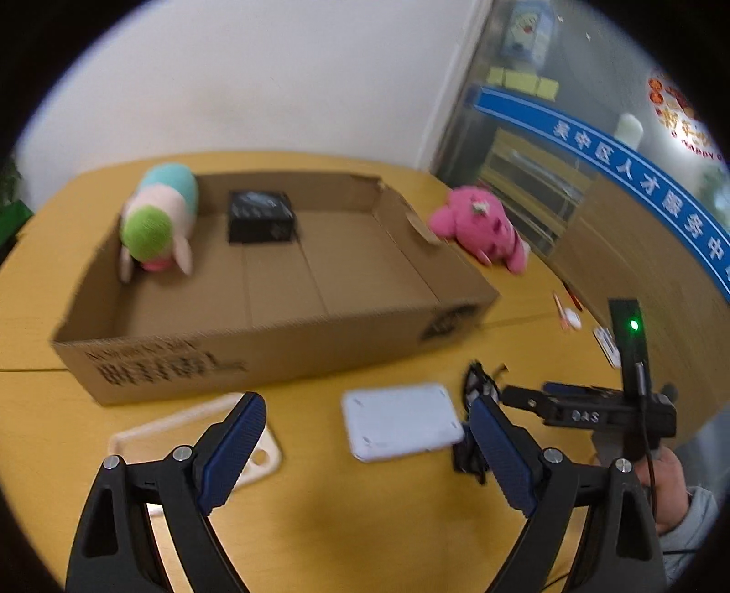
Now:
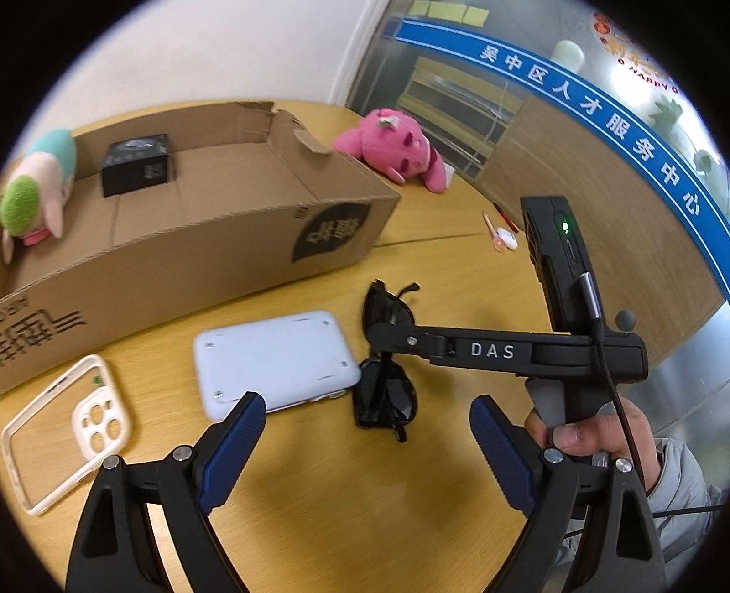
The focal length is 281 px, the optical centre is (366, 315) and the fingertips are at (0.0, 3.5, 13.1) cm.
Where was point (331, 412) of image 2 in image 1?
[438, 460]
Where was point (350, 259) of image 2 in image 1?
[453, 340]
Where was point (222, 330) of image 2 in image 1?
[364, 392]
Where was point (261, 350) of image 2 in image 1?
[397, 411]
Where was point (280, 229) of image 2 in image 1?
[415, 321]
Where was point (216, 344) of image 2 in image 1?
[362, 403]
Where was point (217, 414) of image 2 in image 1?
[365, 454]
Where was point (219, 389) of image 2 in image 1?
[366, 437]
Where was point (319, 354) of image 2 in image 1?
[437, 417]
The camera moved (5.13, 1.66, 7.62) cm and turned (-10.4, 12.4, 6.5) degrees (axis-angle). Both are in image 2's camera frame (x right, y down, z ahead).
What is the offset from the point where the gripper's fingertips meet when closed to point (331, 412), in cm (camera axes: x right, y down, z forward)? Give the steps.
Same point in image 1: (438, 460)
Lens distortion: too large to triangulate
Depth ≈ 19.6 cm
Right of the camera ≈ -2.5 cm
Down from the camera ≈ 7.1 cm
Offset = (right, down, depth) - fingertips = (-2.5, 7.1, 19.6) - (0.0, 3.5, 13.1) = (-2.5, 3.6, 6.5) cm
Is that point where the fingertips would close? no
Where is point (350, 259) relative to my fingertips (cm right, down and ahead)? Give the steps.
Same point in image 1: (453, 340)
Lens distortion: too large to triangulate
Depth ≈ 28.3 cm
Right of the camera = (x - centre x) · depth / focal length = (350 - 366) · 28.3 / 281 = -1.6 cm
Down from the camera = (y - centre y) · depth / focal length = (259 - 315) · 28.3 / 281 = -5.6 cm
Offset = (right, down, depth) - fingertips = (-1.6, -5.6, 28.3) - (0.0, 3.5, 13.1) = (-1.6, -9.1, 15.2) cm
Is that point where the fingertips would close? no
